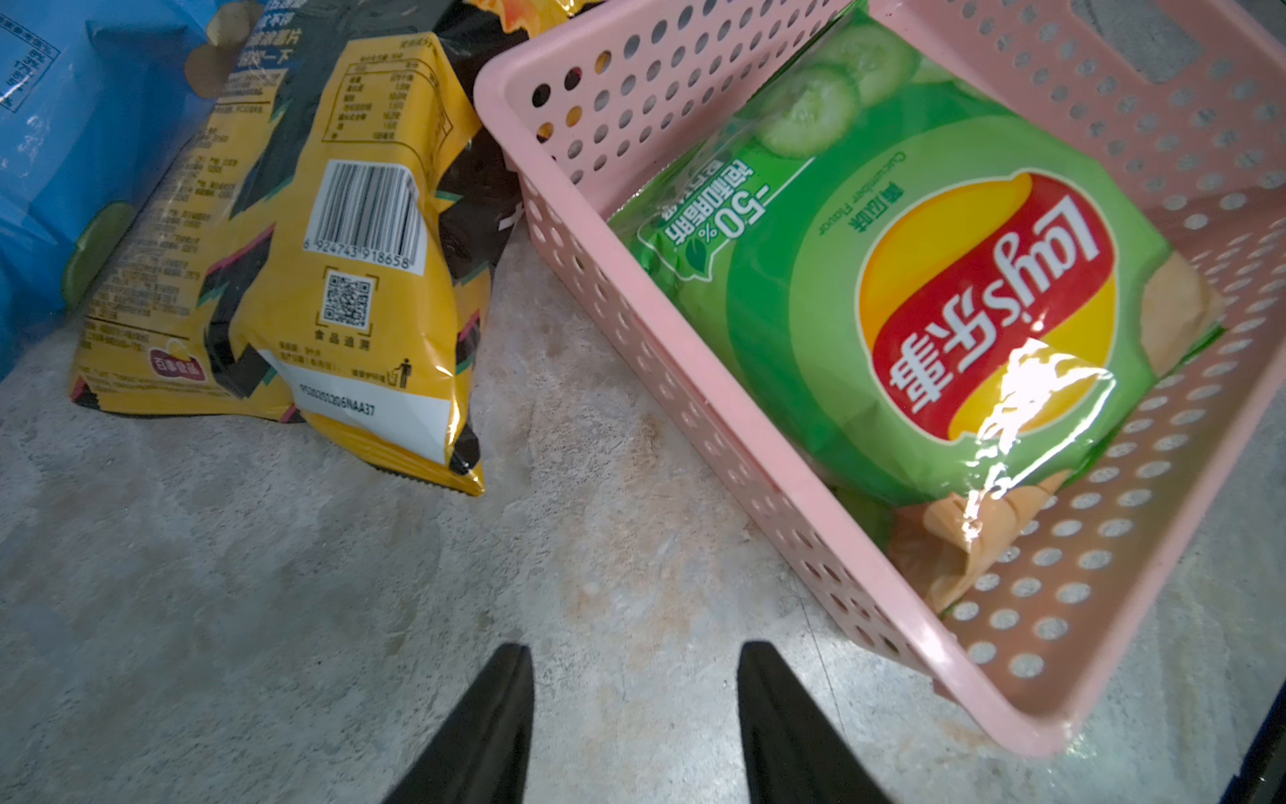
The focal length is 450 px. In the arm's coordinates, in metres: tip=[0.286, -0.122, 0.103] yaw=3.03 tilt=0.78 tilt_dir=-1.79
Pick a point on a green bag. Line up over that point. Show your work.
Green bag: pixel (905, 313)
Going straight down, the gripper lands at: (610, 613)
Error right in the image ≈ 0.090 m
Error up in the image ≈ 0.092 m
Image right, in the arm's axes = (cos(yaw), sin(yaw)) = (cos(3.03), sin(3.03)) = (-0.994, 0.111)
Image up, in the arm's axes = (-sin(yaw), cos(yaw)) = (-0.111, -0.994)
Move = error right · image right + error up · image up = 0.090 · (-0.994, 0.111) + 0.092 · (-0.111, -0.994) = (-0.100, -0.081) m
Goal = tip + move = (0.286, -0.122) + (-0.100, -0.081) = (0.186, -0.203) m
Length of the move = √((-0.100)² + (-0.081)²) = 0.129 m
Already lined up (within 0.02 m)? 0.129 ≥ 0.02, so no
